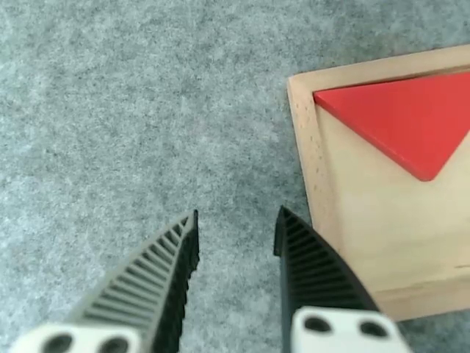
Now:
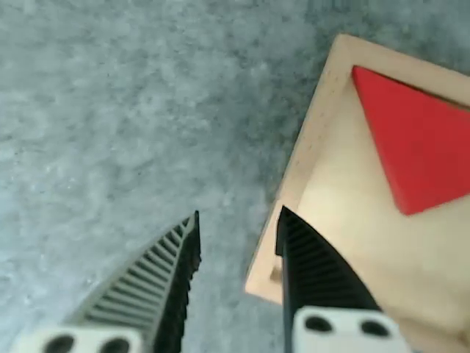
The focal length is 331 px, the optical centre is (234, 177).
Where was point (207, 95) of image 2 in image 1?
[150, 19]
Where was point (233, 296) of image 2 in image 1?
[143, 209]
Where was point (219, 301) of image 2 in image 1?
[129, 214]
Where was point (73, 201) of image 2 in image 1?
[15, 98]
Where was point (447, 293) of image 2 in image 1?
[352, 224]
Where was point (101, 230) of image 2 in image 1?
[32, 128]
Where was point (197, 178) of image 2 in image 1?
[129, 88]
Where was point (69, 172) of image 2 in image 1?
[19, 72]
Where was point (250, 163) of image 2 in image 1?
[178, 80]
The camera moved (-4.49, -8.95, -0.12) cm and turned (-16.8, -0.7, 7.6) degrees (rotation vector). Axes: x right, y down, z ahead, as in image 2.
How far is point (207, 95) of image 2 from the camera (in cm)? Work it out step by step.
Same point in image 1: (150, 19)
Lens distortion: small
With the camera's turn undone = (150, 19) rotated by (16.8, 0.7, -7.6) degrees = (105, -106)
Disparity in y = -106 − 95 = -201 px
Pixels from centre = -106 − 177 = -283 px
Depth = (focal length × move down − pixels from centre × move ahead) / disparity = (331 × (-8.95) − (-283) × (-0.12)) / (-201) = (-2962.45 − 33.96) / (-201) = -2996.41 / (-201) = 14.9 cm
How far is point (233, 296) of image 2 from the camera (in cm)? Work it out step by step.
Same point in image 1: (143, 209)
Lens distortion: small
With the camera's turn undone = (143, 209) rotated by (16.8, 0.7, -7.6) degrees = (145, 123)
Disparity in y = 123 − 296 = -173 px
Pixels from centre = 123 − 177 = -54 px
Depth = (focal length × move down − pixels from centre × move ahead) / disparity = (331 × (-8.95) − (-54) × (-0.12)) / (-173) = (-2962.45 − 6.48) / (-173) = -2968.93 / (-173) = 17.2 cm
